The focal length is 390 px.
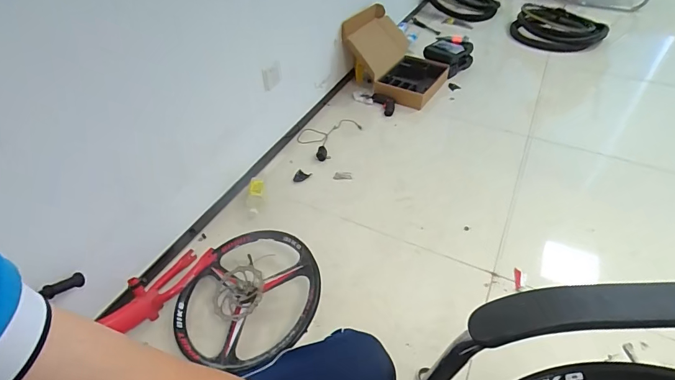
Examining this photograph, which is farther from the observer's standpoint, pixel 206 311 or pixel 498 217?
pixel 498 217

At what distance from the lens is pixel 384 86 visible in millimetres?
1949

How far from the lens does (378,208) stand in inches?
56.70

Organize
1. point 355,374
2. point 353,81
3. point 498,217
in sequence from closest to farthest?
1. point 355,374
2. point 498,217
3. point 353,81

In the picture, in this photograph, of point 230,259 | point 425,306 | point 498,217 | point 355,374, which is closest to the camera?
point 355,374

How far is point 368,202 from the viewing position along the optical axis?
4.735 ft

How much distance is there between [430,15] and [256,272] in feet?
7.20

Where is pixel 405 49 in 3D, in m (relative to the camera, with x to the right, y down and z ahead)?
(0.398, -0.828, 2.271)

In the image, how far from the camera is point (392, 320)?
3.457 feet

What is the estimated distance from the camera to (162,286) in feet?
3.54

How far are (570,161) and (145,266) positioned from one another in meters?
1.42

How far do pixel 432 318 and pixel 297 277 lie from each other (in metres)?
0.39

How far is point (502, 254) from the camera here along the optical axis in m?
1.32

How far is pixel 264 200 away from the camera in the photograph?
1418mm

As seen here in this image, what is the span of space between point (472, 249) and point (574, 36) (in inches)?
66.87

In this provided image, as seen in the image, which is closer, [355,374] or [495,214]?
[355,374]

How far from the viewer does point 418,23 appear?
2.60 m

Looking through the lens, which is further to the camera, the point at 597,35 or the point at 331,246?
the point at 597,35

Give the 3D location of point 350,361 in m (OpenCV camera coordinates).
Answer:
(0.017, 0.226, 0.510)

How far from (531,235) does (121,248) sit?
126.7cm

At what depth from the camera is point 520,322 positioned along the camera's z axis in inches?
15.74

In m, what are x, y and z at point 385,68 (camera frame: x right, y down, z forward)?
(0.295, -0.752, 2.389)

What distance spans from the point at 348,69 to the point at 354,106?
211 millimetres
